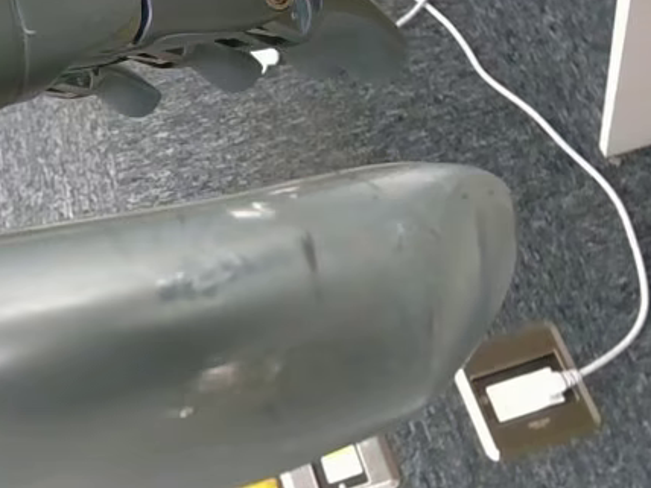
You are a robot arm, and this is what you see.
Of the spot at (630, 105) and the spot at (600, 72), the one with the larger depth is the spot at (600, 72).
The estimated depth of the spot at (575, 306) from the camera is 71.6 cm.
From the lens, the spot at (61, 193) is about 78.5 cm away.
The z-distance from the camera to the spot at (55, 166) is 79.8 cm.
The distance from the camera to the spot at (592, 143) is 77.7 cm.
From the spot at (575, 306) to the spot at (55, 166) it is 61.9 cm.
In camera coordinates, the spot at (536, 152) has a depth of 77.5 cm.
